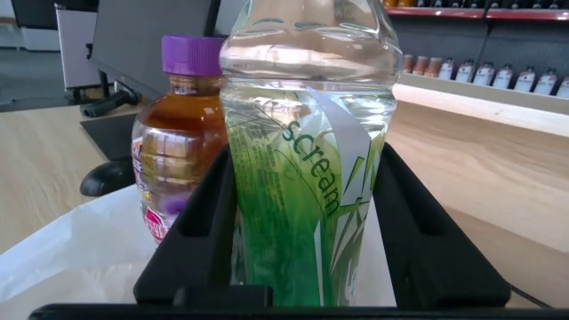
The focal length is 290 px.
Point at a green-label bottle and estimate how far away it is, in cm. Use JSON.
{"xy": [306, 178], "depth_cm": 9.0}
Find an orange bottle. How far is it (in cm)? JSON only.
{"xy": [178, 178], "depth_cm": 13.0}
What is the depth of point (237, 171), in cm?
10.1
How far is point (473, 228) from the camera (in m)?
0.388
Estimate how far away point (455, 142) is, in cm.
40.7
